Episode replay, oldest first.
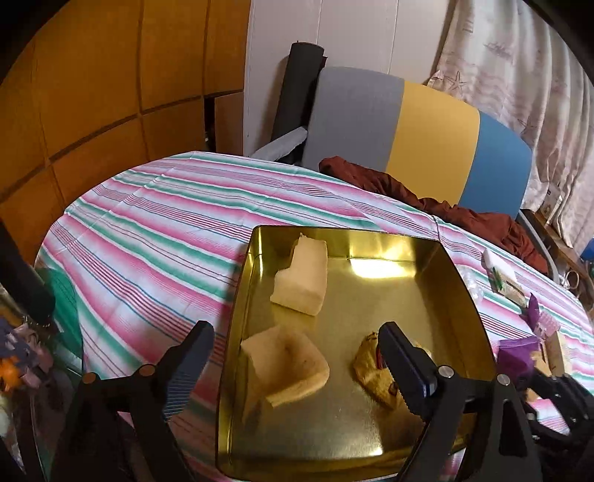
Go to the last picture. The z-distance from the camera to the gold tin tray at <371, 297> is 11.2 inches.
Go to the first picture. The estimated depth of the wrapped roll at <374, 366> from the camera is 7.2 inches.
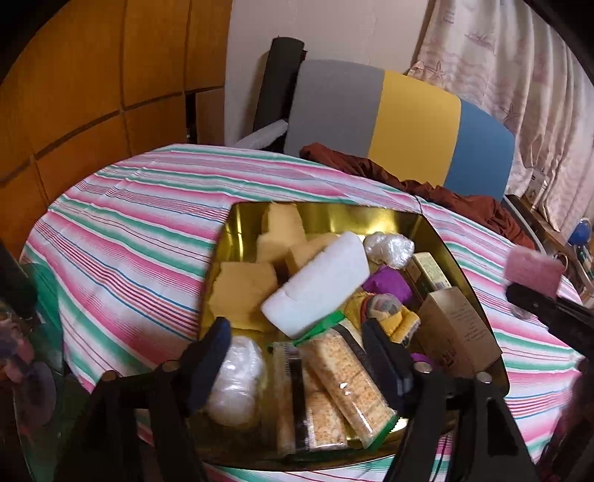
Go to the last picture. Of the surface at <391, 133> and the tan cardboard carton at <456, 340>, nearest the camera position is the tan cardboard carton at <456, 340>.
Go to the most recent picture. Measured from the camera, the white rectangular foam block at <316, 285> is 6.5 inches away.
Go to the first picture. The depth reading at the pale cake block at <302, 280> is 9.3 inches.
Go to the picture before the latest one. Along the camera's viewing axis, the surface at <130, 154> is 23.5 inches out.
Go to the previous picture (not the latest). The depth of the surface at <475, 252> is 14.9 inches.
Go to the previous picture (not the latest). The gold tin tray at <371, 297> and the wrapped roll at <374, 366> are 4.6 inches apart.
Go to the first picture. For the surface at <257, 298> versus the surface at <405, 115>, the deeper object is the surface at <405, 115>.
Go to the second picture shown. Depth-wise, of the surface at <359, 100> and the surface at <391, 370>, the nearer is the surface at <391, 370>.
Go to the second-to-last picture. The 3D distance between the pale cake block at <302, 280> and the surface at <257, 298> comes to 2.7 inches.
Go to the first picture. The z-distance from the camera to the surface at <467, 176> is 29.5 inches.
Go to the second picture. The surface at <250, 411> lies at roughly 5.2 inches from the camera.
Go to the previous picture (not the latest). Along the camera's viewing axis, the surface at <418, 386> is 2.6 inches out.
